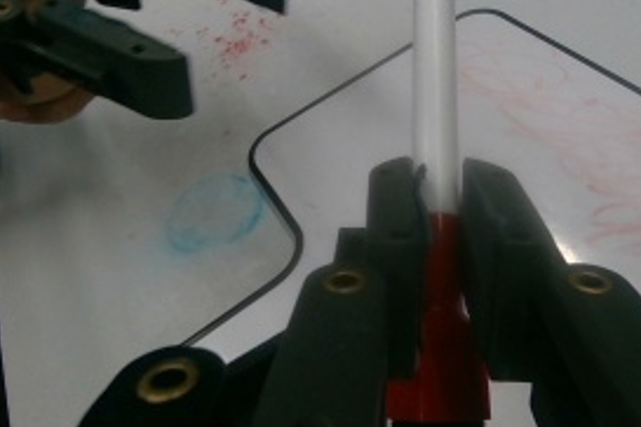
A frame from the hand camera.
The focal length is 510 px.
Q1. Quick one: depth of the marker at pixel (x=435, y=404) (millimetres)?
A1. Approx. 87 millimetres

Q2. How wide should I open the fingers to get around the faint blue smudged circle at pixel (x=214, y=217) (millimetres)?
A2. Approx. 46 millimetres

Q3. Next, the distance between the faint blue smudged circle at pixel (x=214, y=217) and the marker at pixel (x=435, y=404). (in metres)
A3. Approx. 0.178 metres

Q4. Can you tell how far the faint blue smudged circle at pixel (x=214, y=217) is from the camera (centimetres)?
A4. Approx. 23.8 centimetres

